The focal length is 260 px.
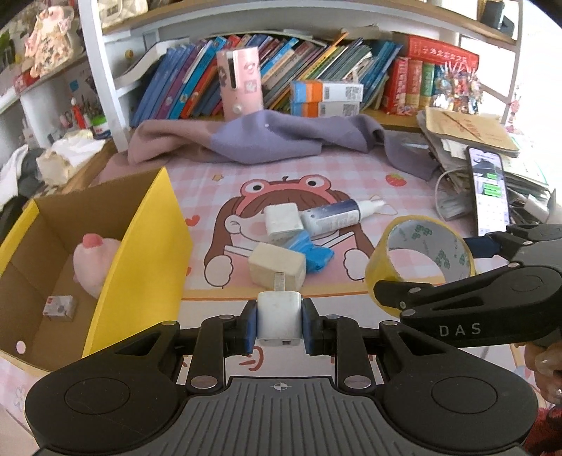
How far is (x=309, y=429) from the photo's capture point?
0.045 m

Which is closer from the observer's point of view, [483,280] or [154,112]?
[483,280]

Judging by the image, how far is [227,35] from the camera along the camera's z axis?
42.2 centimetres

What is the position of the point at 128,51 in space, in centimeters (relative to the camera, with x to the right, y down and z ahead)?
(-40.0, -49.8, 45.6)

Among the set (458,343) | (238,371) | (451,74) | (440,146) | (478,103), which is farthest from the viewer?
(478,103)

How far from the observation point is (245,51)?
14.98 inches

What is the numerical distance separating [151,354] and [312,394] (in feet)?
0.161

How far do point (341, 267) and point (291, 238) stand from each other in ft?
0.214

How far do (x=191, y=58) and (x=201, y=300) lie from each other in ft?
1.680

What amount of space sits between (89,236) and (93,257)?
2.2 cm

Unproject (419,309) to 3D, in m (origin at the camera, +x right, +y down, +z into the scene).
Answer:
(0.068, 0.033, 0.114)

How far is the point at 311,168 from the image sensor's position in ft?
1.412

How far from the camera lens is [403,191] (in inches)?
15.05

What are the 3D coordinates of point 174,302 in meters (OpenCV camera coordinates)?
(-0.111, 0.062, 0.250)

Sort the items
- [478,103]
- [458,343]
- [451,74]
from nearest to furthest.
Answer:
1. [458,343]
2. [451,74]
3. [478,103]

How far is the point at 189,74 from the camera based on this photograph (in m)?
0.470

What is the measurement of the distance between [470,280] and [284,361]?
171mm

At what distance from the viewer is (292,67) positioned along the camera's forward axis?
472mm

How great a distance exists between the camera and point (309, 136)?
17.51 inches

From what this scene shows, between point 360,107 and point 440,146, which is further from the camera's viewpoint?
point 360,107

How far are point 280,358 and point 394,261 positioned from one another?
6.79 inches

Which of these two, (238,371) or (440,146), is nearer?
(238,371)

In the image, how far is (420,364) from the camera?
62mm
